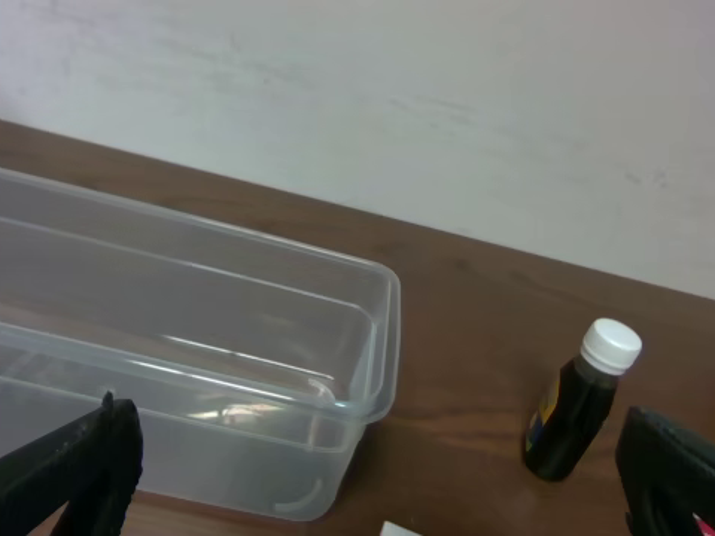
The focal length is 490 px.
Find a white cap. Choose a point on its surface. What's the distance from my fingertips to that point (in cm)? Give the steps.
Where the fingertips would meet: at (377, 443), depth ≈ 9.5 cm
White cap: at (612, 341), depth ≈ 27.8 cm
Ahead = object depth − fingertip depth = 27.8 − 9.5 = 18.3 cm
Right of the fingertips ≈ 13.6 cm
Down from the fingertips ≈ 0.9 cm
Straight-line distance = √(ahead² + right² + down²) = √(18.3² + 13.6² + 0.9²) = 22.8 cm
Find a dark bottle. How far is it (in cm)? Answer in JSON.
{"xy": [572, 410], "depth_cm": 29.5}
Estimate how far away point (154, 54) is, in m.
0.534
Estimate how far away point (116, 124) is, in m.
0.575
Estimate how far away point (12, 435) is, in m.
0.227
